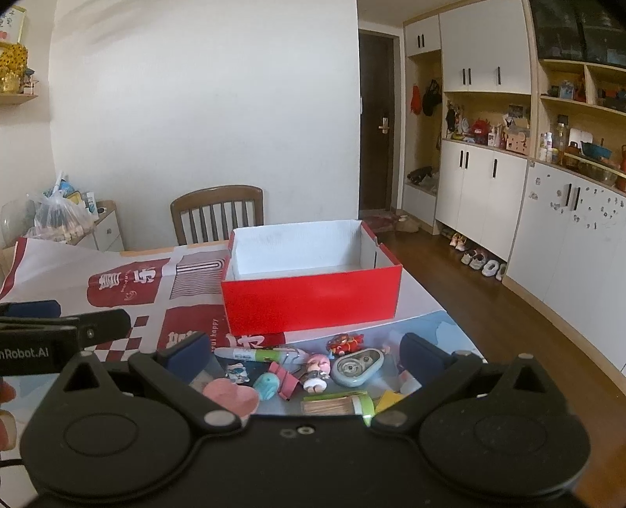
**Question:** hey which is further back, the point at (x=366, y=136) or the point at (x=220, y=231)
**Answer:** I think the point at (x=366, y=136).

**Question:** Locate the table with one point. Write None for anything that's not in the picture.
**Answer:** (x=438, y=319)

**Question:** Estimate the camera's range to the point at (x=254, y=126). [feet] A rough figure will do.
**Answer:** About 4 ft from the camera.

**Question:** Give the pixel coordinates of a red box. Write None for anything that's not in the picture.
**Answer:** (x=311, y=303)

